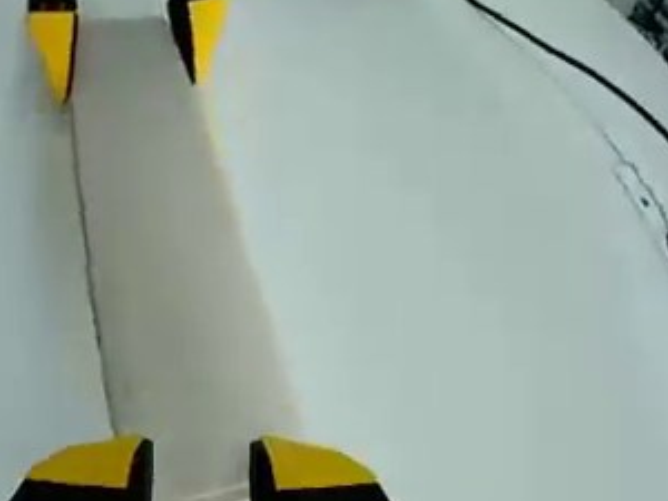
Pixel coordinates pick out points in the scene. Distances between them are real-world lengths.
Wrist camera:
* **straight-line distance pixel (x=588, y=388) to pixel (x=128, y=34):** 31.4 cm
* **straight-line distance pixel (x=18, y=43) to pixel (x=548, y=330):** 35.8 cm
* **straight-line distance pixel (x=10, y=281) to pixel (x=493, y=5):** 53.9 cm
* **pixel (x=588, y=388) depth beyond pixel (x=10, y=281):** 7.1 cm
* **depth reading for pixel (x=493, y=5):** 47.2 cm
